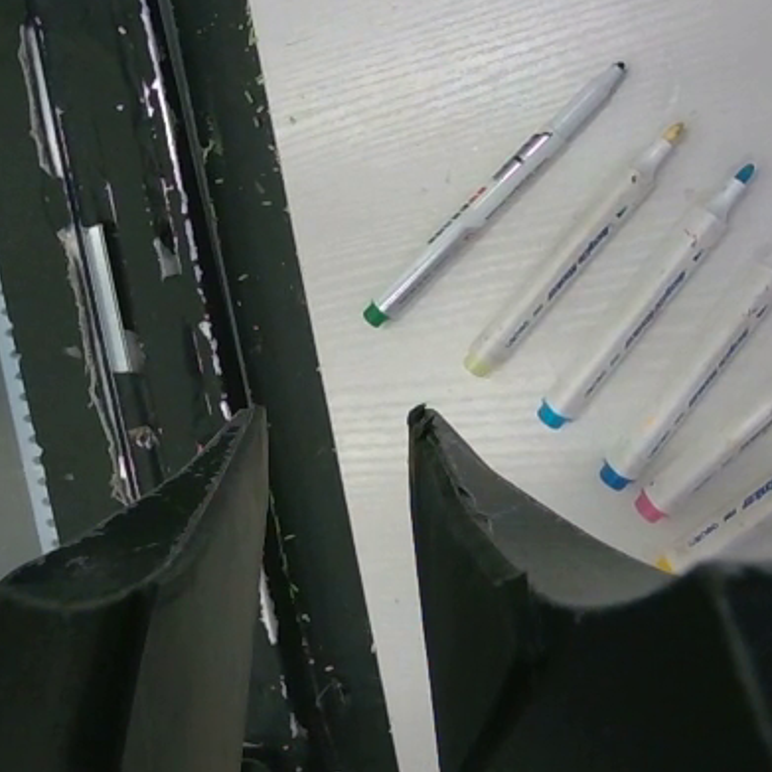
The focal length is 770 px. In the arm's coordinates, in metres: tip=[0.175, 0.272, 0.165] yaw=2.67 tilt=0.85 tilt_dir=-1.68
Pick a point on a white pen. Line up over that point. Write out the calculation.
White pen: pixel (547, 143)
Going straight down, the gripper lands at: (492, 336)
Error right in the image ~ 0.018 m
Error up in the image ~ 0.070 m
Image right, in the arm's axes = (cos(yaw), sin(yaw)) = (cos(2.67), sin(2.67)) = (-0.891, 0.454)
Image up, in the arm's axes = (-sin(yaw), cos(yaw)) = (-0.454, -0.891)
Move = error right * image right + error up * image up = 0.018 * (-0.891, 0.454) + 0.070 * (-0.454, -0.891) = (-0.048, -0.054) m
Target = tip + move = (0.175, 0.272) + (-0.048, -0.054) = (0.127, 0.218) m
Length of the move = sqrt((-0.048)**2 + (-0.054)**2) = 0.072 m
Lined up before the move (within 0.02 m)? 0.072 >= 0.02, so no
